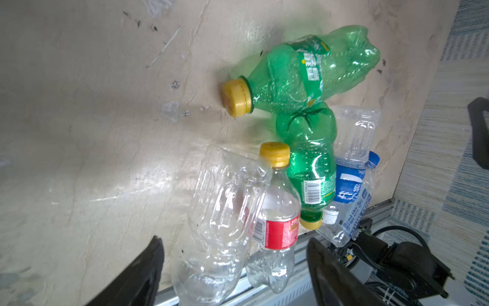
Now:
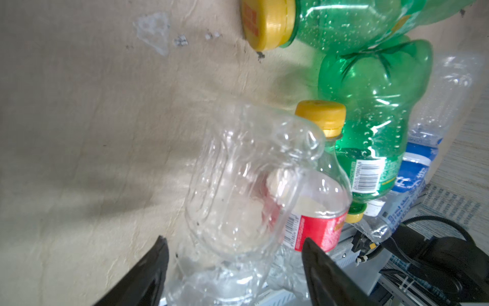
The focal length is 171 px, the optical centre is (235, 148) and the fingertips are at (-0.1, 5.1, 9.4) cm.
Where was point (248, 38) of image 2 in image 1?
[226, 107]
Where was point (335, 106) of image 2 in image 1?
[282, 147]
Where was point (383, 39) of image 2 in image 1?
[306, 108]
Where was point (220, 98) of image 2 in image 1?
[209, 144]
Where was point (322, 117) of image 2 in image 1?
[274, 155]
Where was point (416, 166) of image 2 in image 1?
[352, 183]
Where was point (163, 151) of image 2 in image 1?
[172, 180]
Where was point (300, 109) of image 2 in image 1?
[262, 148]
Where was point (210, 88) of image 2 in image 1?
[203, 138]
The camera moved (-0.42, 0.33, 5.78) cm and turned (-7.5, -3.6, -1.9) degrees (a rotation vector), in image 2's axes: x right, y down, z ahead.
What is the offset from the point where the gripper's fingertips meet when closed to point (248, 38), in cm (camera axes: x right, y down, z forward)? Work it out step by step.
In image 1: (226, 107)
Lens distortion: small
Without the rotation = (226, 107) rotated by (7.5, 3.6, 1.9) degrees = (238, 82)
Shift in y = 82 - 38 = 44 px
Pixels from centre = 82 - 148 = -66 px
Depth = (focal length × move down - pixels from centre × move ahead) / shift = (171 × 0.33 - (-66) × 5.78) / 44 = (56.43 - (-381.48)) / 44 = 437.91 / 44 = 10.0 cm
Right of the camera ≈ 0.8 cm
Down from the camera ≈ -6.0 cm
From the fingertips = (right, down, depth) - fingertips = (0.8, -6.0, 10.0) - (-0.1, 5.1, 9.4) = (0.9, -11.1, 0.6) cm
Would the fingertips close on that exact spot? no
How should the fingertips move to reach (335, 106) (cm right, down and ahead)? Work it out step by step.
In image 1: (282, 147)
Lens distortion: small
Without the rotation = (282, 147) rotated by (7.5, 3.6, 1.9) degrees = (295, 126)
Shift in x = 295 - 335 = -40 px
Pixels from centre = 295 - 235 = 60 px
Depth = (focal length × move right - pixels from centre × move ahead) / shift = (171 × (-0.42) - 60 × 5.78) / (-40) = (-71.82 - 346.8) / (-40) = -418.62 / (-40) = 10.5 cm
Right of the camera ≈ 6.2 cm
Down from the camera ≈ -2.4 cm
From the fingertips = (right, down, depth) - fingertips = (6.2, -2.4, 10.5) - (-0.1, 5.1, 9.4) = (6.3, -7.5, 1.1) cm
Would the fingertips close on that exact spot? no
